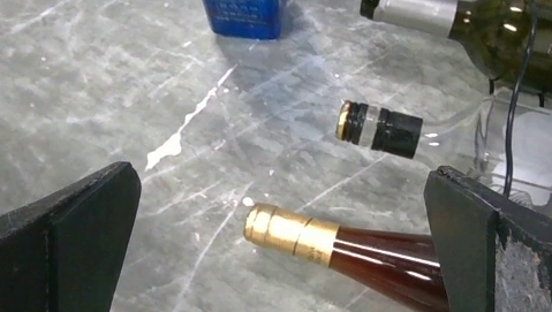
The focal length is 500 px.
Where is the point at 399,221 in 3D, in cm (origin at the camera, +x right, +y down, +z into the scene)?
(9.3, 4.9, 37.5)

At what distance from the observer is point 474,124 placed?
1.258 ft

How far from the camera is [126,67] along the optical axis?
0.442 m

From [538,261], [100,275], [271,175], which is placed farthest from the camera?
[271,175]

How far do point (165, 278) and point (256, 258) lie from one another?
7.1cm

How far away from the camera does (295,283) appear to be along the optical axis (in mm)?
375

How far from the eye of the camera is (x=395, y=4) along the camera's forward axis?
1.162 ft

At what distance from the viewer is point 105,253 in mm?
129

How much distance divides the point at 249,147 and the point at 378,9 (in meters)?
0.148

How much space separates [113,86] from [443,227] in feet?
1.204

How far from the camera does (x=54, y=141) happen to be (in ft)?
1.420

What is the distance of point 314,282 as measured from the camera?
0.373m

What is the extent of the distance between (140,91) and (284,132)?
5.20 inches

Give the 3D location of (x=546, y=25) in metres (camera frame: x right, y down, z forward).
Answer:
(0.180, -0.086, 0.316)

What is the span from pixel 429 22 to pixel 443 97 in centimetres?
6.9

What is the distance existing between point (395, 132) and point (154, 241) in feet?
0.668

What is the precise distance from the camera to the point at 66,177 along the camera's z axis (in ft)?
1.388

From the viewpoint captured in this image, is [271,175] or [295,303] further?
[271,175]

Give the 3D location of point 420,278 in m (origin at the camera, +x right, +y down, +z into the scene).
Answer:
(0.089, 0.075, 0.311)

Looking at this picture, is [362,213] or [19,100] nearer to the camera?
[362,213]

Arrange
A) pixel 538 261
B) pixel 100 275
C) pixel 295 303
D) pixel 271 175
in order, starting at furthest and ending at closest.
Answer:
pixel 271 175 > pixel 295 303 > pixel 100 275 > pixel 538 261

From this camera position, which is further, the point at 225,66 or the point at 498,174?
the point at 225,66

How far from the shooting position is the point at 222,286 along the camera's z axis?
38.2 centimetres
